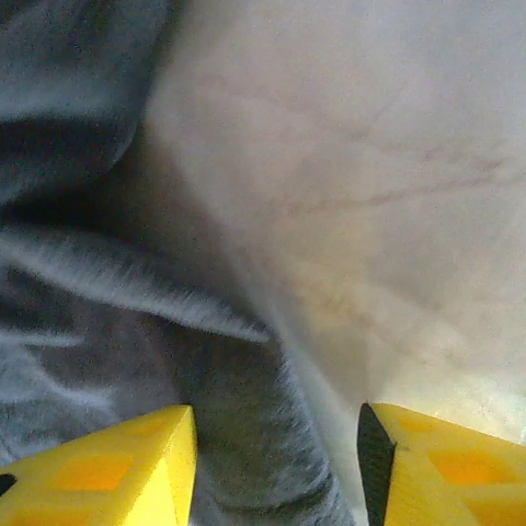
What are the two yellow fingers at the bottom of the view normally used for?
They are normally used for gripping and picking up objects.
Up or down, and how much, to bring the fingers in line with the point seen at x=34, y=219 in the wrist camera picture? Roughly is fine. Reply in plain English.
Offset is 4 centimetres up.
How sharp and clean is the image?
The image is rather soft and grainy, with little fine detail.
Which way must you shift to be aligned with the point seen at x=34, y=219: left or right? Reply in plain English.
For the point seen at x=34, y=219, it's left.
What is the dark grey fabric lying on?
A pale, marbled-looking surface
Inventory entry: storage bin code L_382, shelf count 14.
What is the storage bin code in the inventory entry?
The storage bin code is L_382.
